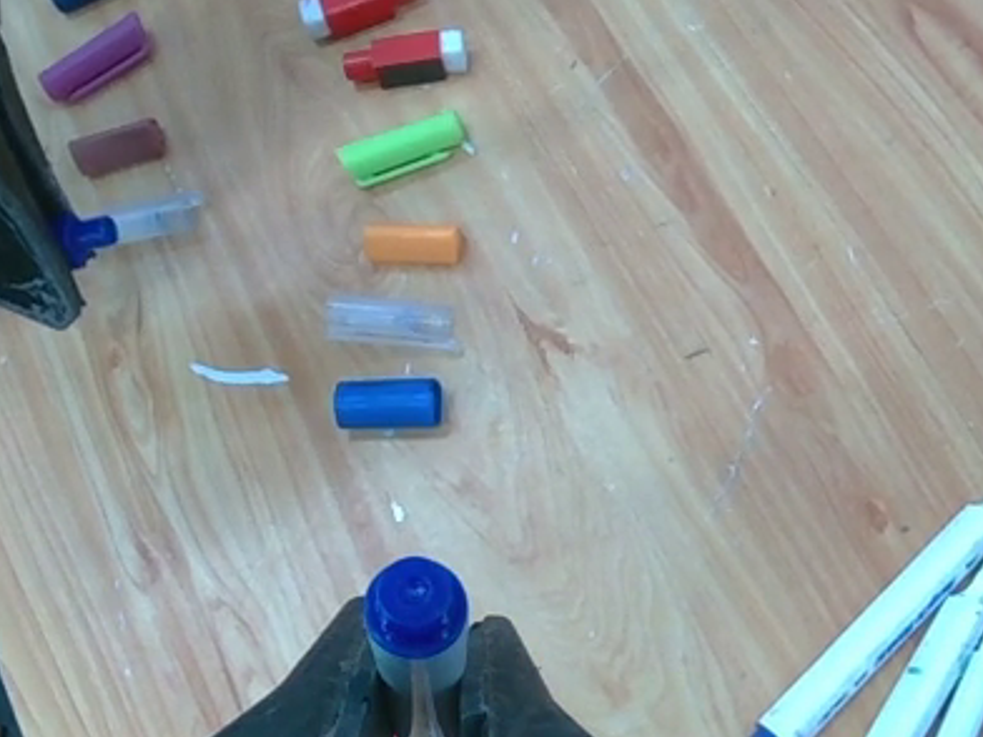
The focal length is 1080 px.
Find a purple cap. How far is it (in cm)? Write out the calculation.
Pixel: (111, 53)
Opposite edges: (47, 94), (144, 33)
Size in pixels = √((144 - 47)² + (94 - 33)²) = 115 px
Physical size ≈ 4.1 cm
Depth = focal length × physical size / size in pixels = 1080 × 4.1 / 115 = 38.5 cm
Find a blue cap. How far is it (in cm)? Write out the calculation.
Pixel: (415, 592)
Opposite edges: (416, 557), (416, 658)
Size in pixels = 658 - 557 = 101 px
Physical size ≈ 1.0 cm
Depth = focal length × physical size / size in pixels = 1080 × 1.0 / 101 = 10.7 cm
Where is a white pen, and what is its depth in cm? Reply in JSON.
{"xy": [931, 575], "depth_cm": 29.5}
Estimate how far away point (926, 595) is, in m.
0.294
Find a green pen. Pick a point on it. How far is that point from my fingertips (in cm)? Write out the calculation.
Where the fingertips would meet: at (429, 636), depth ≈ 14.9 cm
Green pen: at (407, 149), depth ≈ 34.9 cm
Forward = object depth - fingertip depth = 34.9 - 14.9 = 20.0 cm
Right of the fingertips ≈ -1.5 cm
Down from the fingertips ≈ -13.4 cm
Distance = √(forward² + right² + down²) = √(20.0² + (-1.5)² + (-13.4)²) = 24.1 cm
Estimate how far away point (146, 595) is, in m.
0.339
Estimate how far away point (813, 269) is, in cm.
32.8
